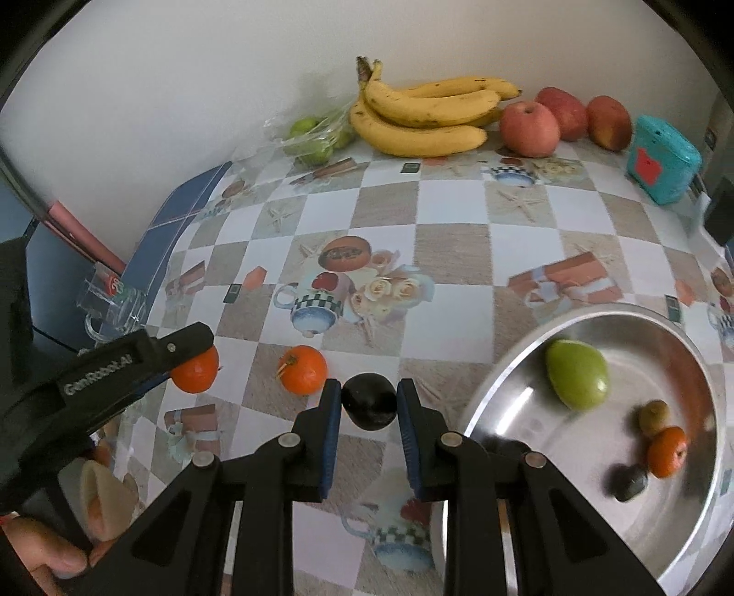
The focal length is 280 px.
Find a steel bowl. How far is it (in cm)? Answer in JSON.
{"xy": [505, 362], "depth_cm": 14.7}
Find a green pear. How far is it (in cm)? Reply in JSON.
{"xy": [578, 374], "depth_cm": 12.6}
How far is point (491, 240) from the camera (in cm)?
21.7
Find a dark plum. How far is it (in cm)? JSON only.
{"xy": [369, 401], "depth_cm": 11.9}
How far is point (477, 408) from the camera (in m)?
0.142
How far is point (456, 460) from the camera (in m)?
0.071
